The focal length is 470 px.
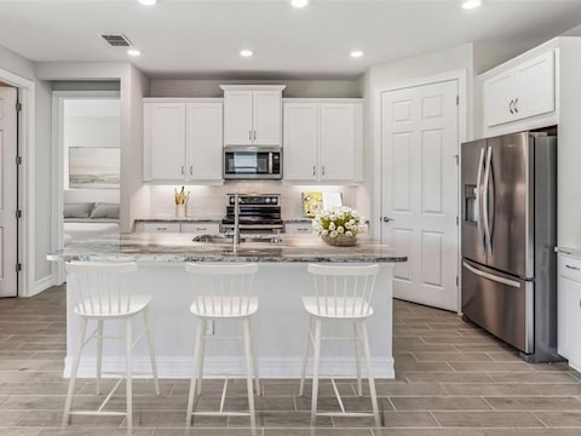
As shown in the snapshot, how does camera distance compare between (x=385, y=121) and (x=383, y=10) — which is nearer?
(x=383, y=10)

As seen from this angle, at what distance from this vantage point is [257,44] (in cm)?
466

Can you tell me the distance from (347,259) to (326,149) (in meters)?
3.19

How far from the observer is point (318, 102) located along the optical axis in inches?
228

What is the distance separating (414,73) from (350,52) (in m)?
0.75

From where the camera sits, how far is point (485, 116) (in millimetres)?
4581

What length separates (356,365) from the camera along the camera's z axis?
3028 millimetres

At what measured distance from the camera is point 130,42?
4593 millimetres

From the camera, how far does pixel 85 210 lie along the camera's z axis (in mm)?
8392

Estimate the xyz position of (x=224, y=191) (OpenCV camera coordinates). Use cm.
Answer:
(-87, -34, 614)

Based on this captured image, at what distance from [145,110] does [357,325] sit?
4.19m

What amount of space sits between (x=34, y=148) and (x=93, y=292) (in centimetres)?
303

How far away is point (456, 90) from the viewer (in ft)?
15.7

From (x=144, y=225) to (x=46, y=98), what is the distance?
1.94 meters

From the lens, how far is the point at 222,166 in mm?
5786

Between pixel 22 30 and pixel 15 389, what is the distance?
3169 millimetres

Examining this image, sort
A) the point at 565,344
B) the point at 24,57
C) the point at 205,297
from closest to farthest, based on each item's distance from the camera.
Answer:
the point at 205,297 → the point at 565,344 → the point at 24,57

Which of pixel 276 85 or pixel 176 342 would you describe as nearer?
pixel 176 342

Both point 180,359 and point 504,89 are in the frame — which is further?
point 504,89

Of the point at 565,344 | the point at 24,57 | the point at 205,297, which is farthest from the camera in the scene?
the point at 24,57

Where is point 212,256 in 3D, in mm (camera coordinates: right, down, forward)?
(-472, 230, 2824)

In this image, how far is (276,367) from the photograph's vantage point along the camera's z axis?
3.14 metres

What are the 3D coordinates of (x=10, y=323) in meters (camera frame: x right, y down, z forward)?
(-2.59, 0.98, 4.27)
